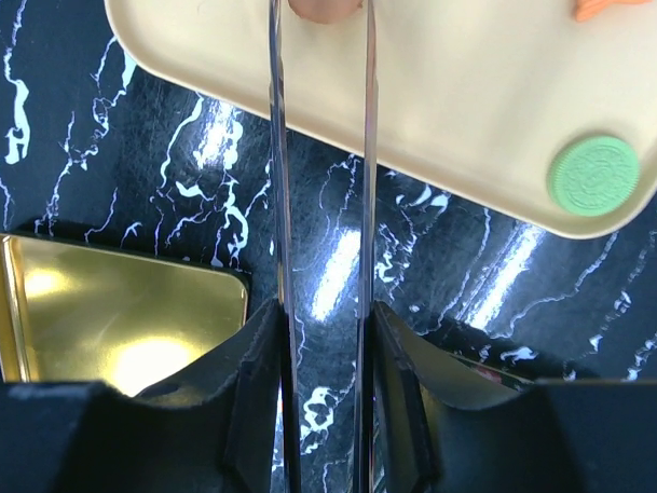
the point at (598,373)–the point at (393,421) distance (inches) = 10.3
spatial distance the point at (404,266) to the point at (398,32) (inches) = 5.3
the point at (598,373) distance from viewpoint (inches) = 11.3
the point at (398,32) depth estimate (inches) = 8.6
